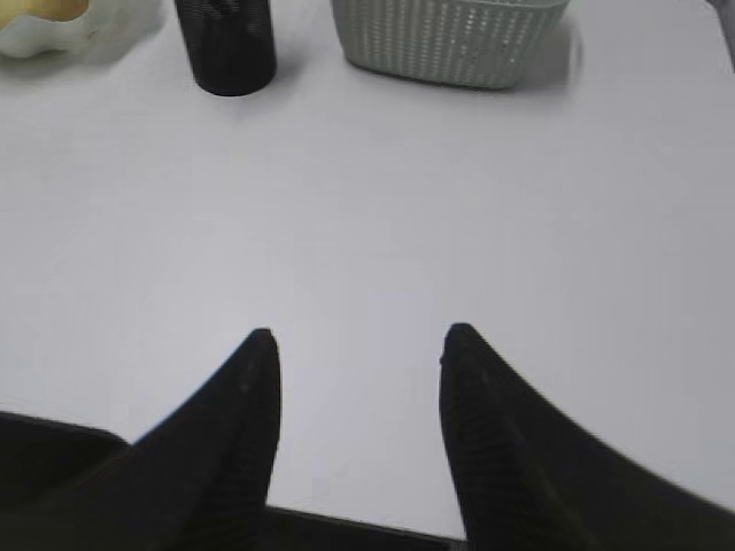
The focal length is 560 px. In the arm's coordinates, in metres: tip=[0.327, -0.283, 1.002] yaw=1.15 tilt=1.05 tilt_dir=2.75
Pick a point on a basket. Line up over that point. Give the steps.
Basket: pixel (448, 40)
Going straight down, the gripper lands at: (376, 544)
Gap right in the picture ~ 0.067 m
Gap up in the picture ~ 0.355 m
Picture right, in the arm's axes = (cos(yaw), sin(yaw)) = (cos(1.15), sin(1.15)) = (0.408, 0.913)
Picture up, in the arm's axes = (-sin(yaw), cos(yaw)) = (-0.913, 0.408)
Move = gap right * picture right + gap up * picture up = 0.067 * (0.408, 0.913) + 0.355 * (-0.913, 0.408) = (-0.297, 0.206) m
Goal = tip + move = (0.327, -0.283) + (-0.297, 0.206) = (0.030, -0.077) m
Length of the move = sqrt((-0.297)**2 + 0.206**2) = 0.361 m
Lined up to begin with (within 0.02 m)? 0.361 >= 0.02, so no
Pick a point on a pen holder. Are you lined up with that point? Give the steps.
Pen holder: pixel (225, 45)
Going straight down, the gripper lands at: (376, 544)
Gap right in the picture ~ -0.112 m
Gap up in the picture ~ 0.352 m
Picture right, in the arm's axes = (cos(yaw), sin(yaw)) = (cos(1.15), sin(1.15)) = (0.408, 0.913)
Picture up, in the arm's axes = (-sin(yaw), cos(yaw)) = (-0.913, 0.408)
Move = gap right * picture right + gap up * picture up = -0.112 * (0.408, 0.913) + 0.352 * (-0.913, 0.408) = (-0.367, 0.041) m
Goal = tip + move = (0.327, -0.283) + (-0.367, 0.041) = (-0.040, -0.242) m
Length of the move = sqrt((-0.367)**2 + 0.041**2) = 0.369 m
Lined up (within 0.02 m)? 0.369 >= 0.02, so no
